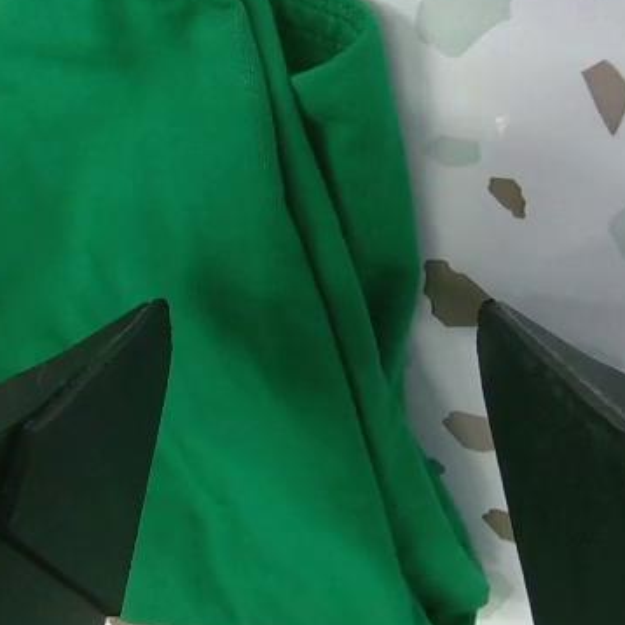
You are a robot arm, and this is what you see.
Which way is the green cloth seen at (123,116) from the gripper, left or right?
left

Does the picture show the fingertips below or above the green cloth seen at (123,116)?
below

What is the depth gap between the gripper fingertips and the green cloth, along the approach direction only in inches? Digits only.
1.5

